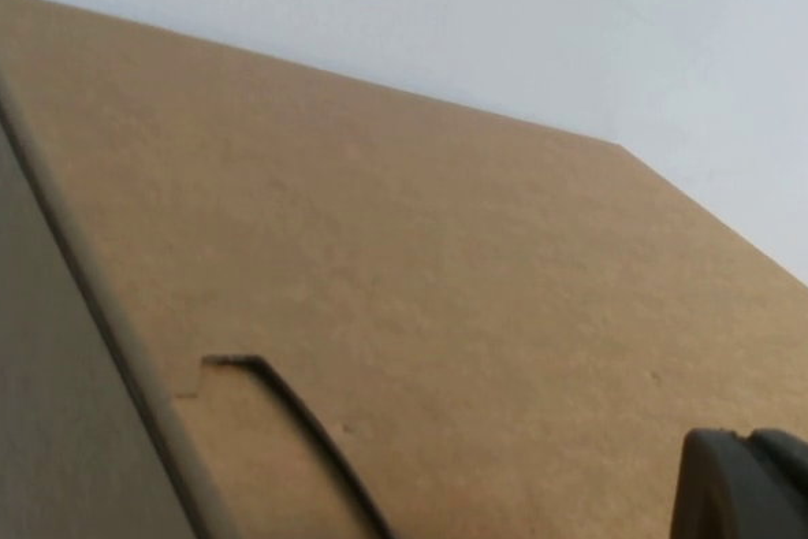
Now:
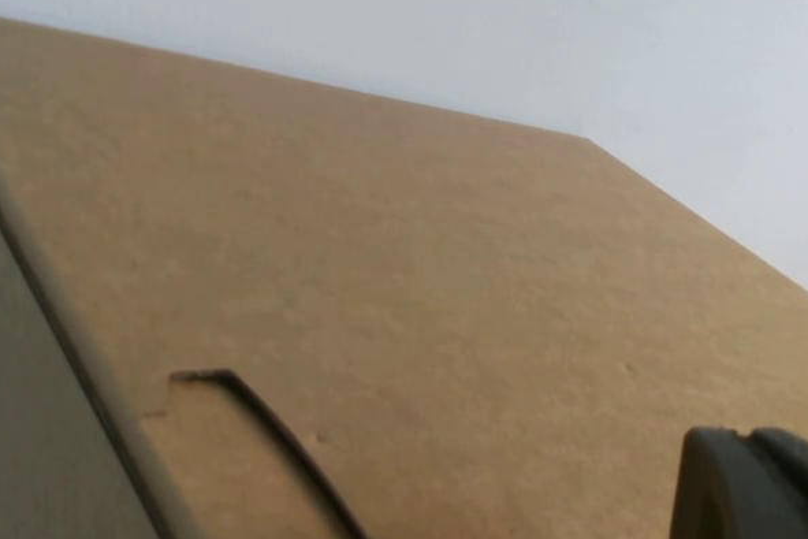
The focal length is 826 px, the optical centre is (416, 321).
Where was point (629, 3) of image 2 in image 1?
[669, 11]
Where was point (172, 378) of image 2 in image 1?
[205, 361]
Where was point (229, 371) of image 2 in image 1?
[259, 357]
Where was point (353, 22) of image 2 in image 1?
[392, 18]
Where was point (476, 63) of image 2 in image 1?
[512, 64]
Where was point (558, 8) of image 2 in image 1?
[597, 13]
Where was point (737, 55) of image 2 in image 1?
[775, 68]
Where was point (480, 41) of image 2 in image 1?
[517, 43]
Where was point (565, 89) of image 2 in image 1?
[600, 94]
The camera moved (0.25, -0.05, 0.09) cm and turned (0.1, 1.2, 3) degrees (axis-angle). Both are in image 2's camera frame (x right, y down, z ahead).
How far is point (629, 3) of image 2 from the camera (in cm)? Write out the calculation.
Match in image 1: (669, 11)
Lens distortion: small
With the camera's turn undone = (669, 11) rotated by (-0.1, -1.2, -3) degrees = (634, 2)
Parallax in x = 634 - 629 = 5 px, too small to triangulate
Estimated depth ≈ 45.7 cm
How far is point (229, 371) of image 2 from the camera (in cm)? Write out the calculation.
Match in image 1: (259, 357)
Lens distortion: small
With the camera's turn undone = (259, 357) rotated by (-0.1, -1.2, -3) degrees = (243, 367)
Parallax in x = 243 - 229 = 14 px
Pixels from centre = 243 - 416 = -173 px
Depth = (focal length × move right - pixels from centre × move ahead) / parallax = (826 × 0.25 - (-173) × 0.09) / 14 = (206.5 - (-15.57)) / 14 = 222.07 / 14 = 15.9 cm
